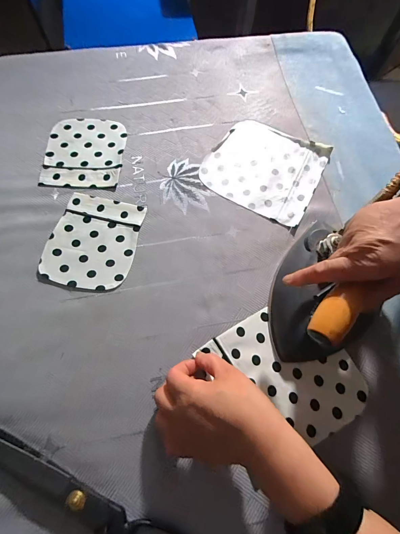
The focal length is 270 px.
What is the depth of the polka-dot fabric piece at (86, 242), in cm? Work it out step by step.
Endpoints: (106, 198), (81, 290)
Actual size ≈ 13.3 cm
Size in pixels = √((106 − 81)² + (290 − 198)²) = 95 px
Depth = focal length × actual size / size in pixels = 270 × 13.3 / 95 = 37.8 cm
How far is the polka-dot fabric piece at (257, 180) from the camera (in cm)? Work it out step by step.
Endpoints: (205, 156), (309, 202)
Actual size ≈ 18.2 cm
Size in pixels = √((309 − 205)² + (202 − 156)²) = 114 px
Depth = focal length × actual size / size in pixels = 270 × 18.2 / 114 = 43.1 cm
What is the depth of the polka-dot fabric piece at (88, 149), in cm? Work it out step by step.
Endpoints: (45, 152), (123, 152)
Actual size ≈ 12.6 cm
Size in pixels = 123 − 45 = 78 px
Depth = focal length × actual size / size in pixels = 270 × 12.6 / 78 = 43.6 cm
